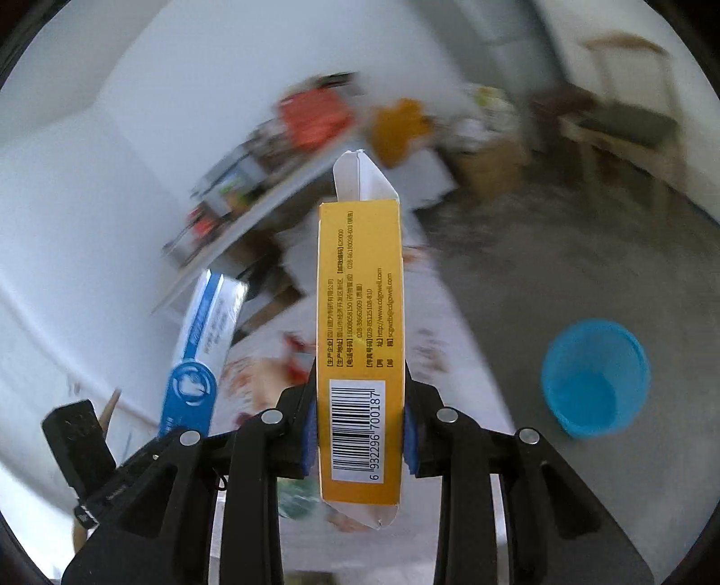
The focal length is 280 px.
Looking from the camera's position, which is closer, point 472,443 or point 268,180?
point 472,443

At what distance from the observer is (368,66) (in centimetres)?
141.2

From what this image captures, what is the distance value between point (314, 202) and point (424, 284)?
1416 mm

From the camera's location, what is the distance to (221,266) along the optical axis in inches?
69.32

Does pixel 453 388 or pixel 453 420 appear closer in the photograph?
pixel 453 420

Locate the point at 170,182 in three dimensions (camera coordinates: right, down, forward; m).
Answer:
(-1.633, -1.015, 1.887)

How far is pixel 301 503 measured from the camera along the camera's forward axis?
0.945 ft

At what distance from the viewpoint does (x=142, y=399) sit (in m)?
1.196

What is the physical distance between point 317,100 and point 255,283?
83.9cm

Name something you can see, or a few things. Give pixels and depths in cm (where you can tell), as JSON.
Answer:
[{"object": "blue bin", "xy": [594, 376]}, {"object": "cluttered shelf table", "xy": [251, 211], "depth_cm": 77.7}, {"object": "wooden chair", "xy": [629, 112]}]

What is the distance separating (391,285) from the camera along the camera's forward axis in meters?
0.094

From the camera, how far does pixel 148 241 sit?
5.407 ft

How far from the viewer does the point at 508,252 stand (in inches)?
39.73

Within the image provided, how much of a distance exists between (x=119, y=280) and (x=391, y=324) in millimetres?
2013

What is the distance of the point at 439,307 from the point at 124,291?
1.888m

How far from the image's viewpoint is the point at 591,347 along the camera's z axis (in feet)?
1.524

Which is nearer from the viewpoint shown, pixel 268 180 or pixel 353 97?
pixel 268 180

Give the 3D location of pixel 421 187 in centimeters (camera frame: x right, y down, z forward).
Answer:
(38.4, -64.6, 150.4)
